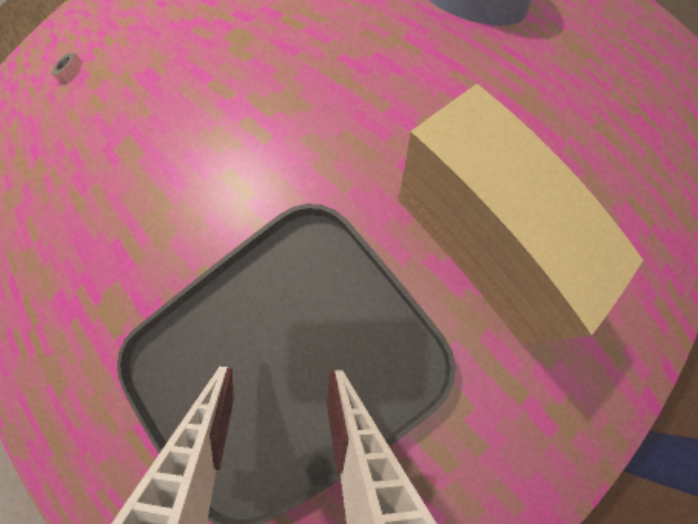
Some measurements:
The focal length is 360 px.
Question: Measure the spot at pixel column 410, row 395 to the nut @ column 68, row 70, straight line.
Answer: 18 inches

Question: How much more distant than the block @ column 515, row 221 is the spot at pixel column 111, row 199?
Answer: 4 inches

Question: Is the spot at pixel column 654, row 322 nearer than 6 inches to the camera or not? Reply YES or NO.
Answer: NO

Question: I need the actual distance from the tray @ column 285, row 356 to the block @ column 515, row 221, not the on-screen one.
Answer: 5 inches

Question: How far does the camera sit from the tray @ column 285, row 356?
Answer: 8 inches

Question: What's the camera's distance to the nut @ column 68, row 70?
Answer: 11 inches

Question: distance camera the spot at pixel column 550, row 352
Answer: 8 inches

